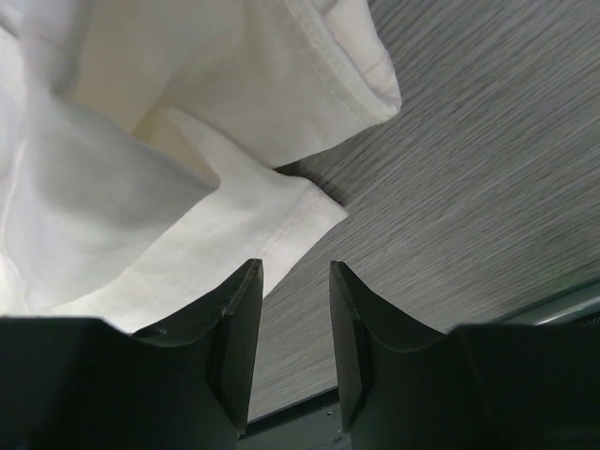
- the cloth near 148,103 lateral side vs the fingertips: left
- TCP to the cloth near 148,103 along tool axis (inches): 1.6
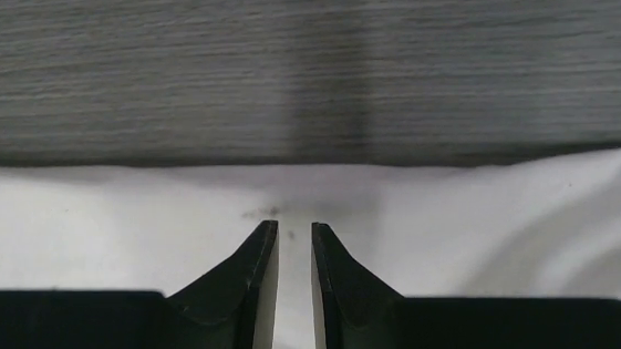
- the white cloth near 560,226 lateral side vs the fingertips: right
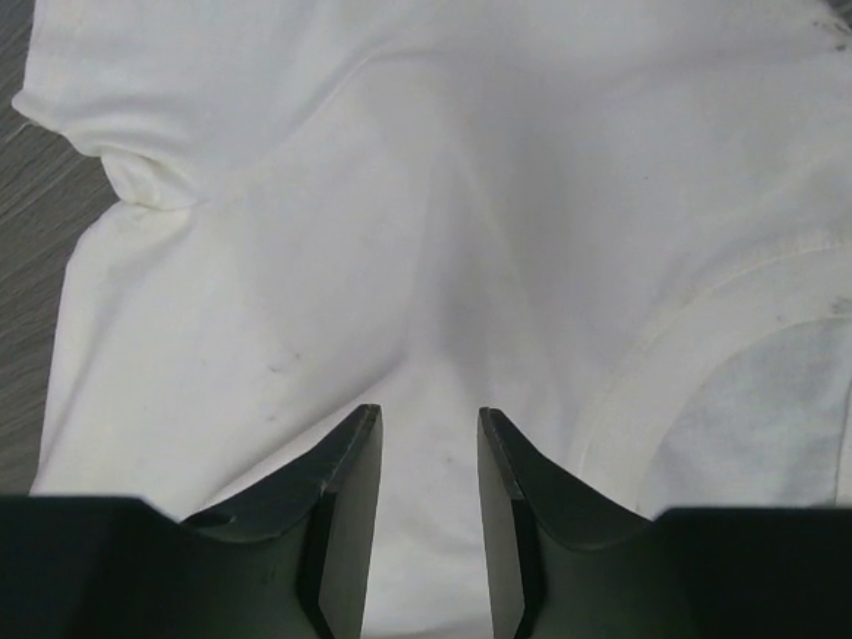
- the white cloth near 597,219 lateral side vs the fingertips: right
